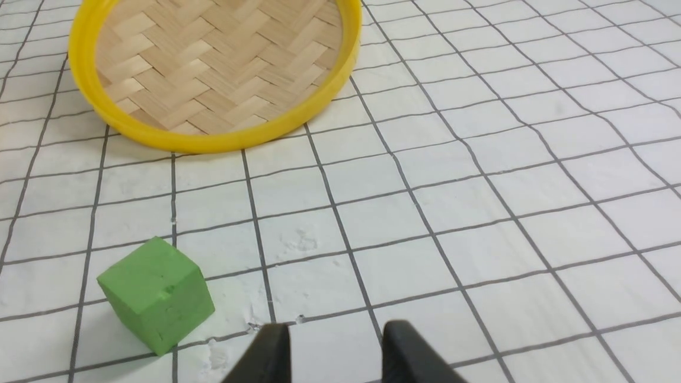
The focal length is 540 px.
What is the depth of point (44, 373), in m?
0.24
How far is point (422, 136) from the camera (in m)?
0.36
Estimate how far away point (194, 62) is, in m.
0.41
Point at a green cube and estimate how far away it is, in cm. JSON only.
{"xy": [156, 294], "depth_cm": 22.5}
